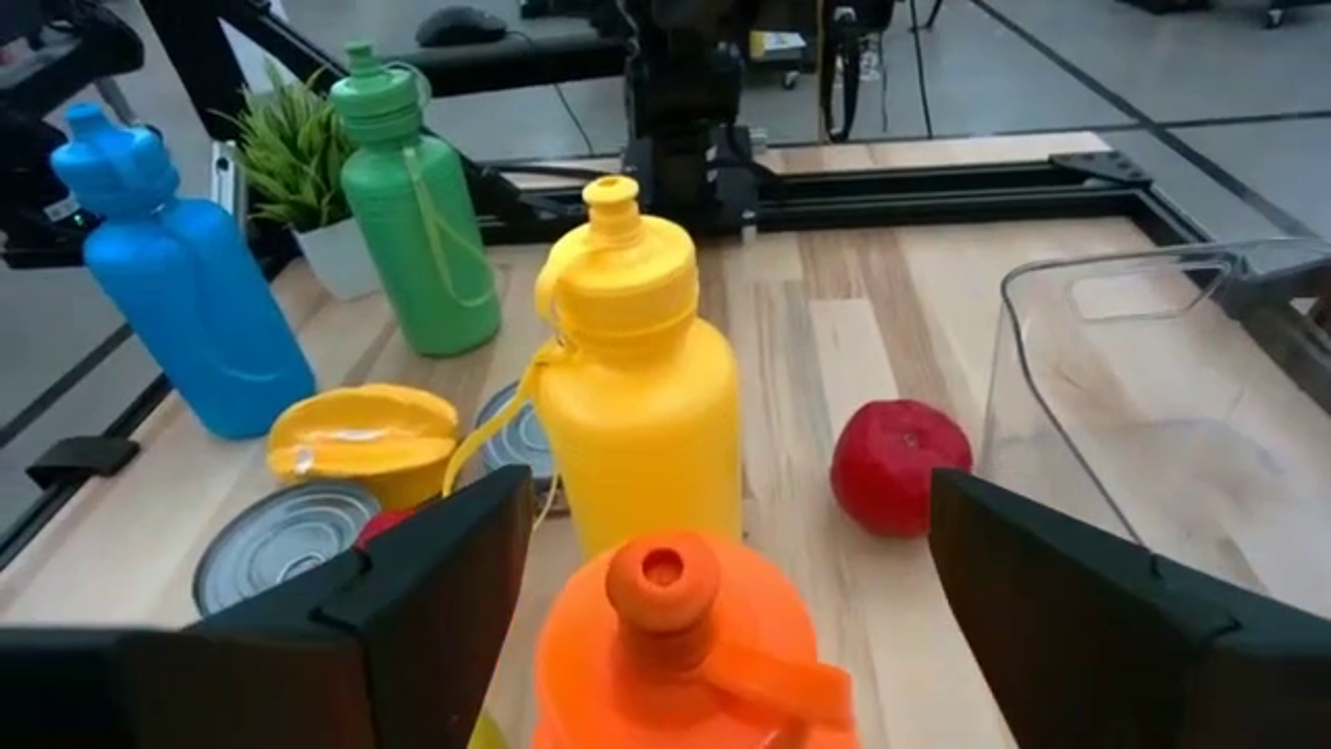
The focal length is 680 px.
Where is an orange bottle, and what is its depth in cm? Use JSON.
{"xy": [676, 633], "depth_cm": 9.5}
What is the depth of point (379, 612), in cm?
6.2
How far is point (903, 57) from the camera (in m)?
3.832
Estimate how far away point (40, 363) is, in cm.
193.4
